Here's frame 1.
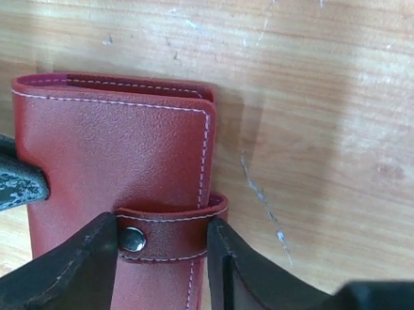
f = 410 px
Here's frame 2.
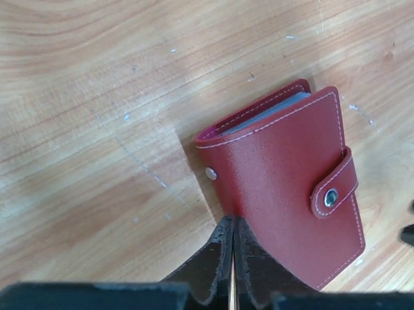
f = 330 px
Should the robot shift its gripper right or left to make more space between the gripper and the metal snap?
Left
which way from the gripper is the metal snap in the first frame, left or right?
Left
